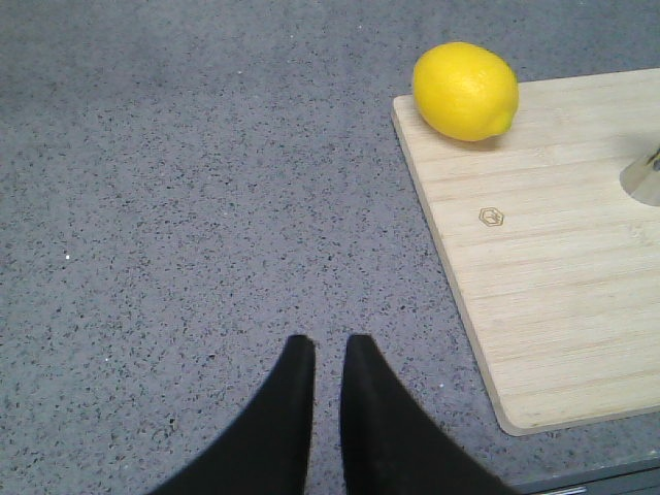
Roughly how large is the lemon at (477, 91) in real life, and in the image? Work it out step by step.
Physical span ≈ 7.5 cm
Opposite edges: (413, 91), (517, 91)
Span in pixels = 517 - 413 = 104 px
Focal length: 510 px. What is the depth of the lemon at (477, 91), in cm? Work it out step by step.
Depth = focal length · physical span / span in pixels = 510 · 7.5 / 104 = 36.8 cm
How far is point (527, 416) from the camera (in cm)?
27.8
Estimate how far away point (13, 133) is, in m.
0.43
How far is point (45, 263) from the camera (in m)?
0.36
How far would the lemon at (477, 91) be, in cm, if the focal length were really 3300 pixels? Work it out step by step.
Depth = focal length · physical span / span in pixels = 3300 · 7.5 / 104 = 238.0 cm
